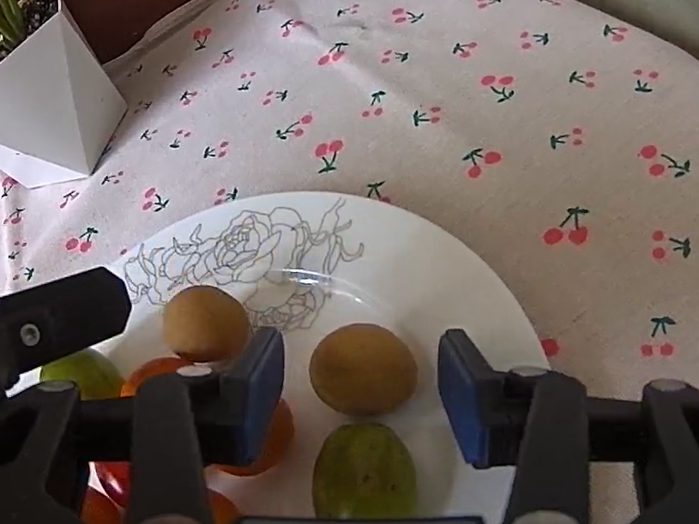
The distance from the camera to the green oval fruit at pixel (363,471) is 147 mm.
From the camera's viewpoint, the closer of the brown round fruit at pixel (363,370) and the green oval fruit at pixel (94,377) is the brown round fruit.
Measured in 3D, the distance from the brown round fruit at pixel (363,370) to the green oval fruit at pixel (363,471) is 30 mm.
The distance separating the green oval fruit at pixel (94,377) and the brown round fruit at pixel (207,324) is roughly 46 mm.
